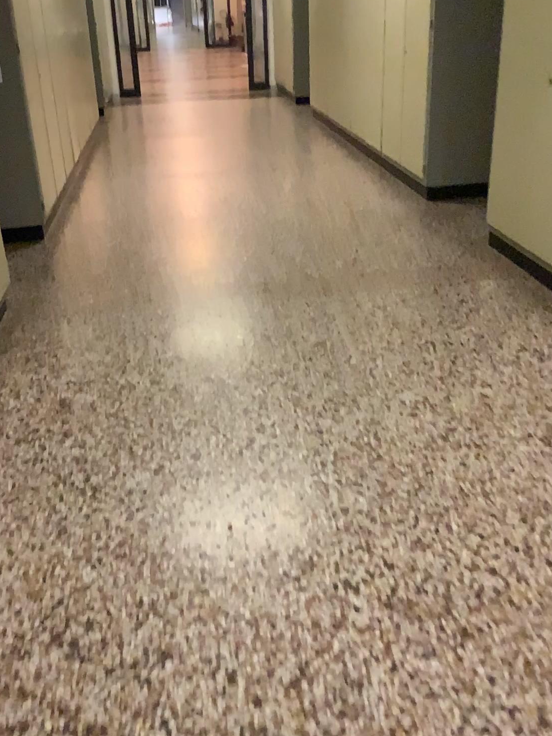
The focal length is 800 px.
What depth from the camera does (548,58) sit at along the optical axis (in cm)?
368

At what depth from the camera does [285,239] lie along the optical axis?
16.1 ft

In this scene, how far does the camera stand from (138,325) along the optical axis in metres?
3.70

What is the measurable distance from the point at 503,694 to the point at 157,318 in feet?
8.18

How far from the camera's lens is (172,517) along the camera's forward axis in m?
2.33

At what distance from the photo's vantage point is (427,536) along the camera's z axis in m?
2.23

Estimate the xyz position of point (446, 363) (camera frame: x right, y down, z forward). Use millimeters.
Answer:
(690, -19, 3253)

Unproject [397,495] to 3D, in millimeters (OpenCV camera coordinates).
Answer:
(367, 383, 2418)

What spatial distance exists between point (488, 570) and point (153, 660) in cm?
89

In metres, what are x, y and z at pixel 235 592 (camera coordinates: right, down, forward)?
(-0.10, 0.57, 2.02)

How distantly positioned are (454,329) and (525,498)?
4.31 ft

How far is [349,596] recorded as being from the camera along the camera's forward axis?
2.01m

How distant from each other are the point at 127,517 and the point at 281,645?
693mm

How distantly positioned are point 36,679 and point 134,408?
1.33m

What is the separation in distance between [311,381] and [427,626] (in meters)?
1.37

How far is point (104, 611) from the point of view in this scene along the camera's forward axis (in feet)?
6.44

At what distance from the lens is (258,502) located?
2.40 metres

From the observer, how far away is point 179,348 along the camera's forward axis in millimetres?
3457
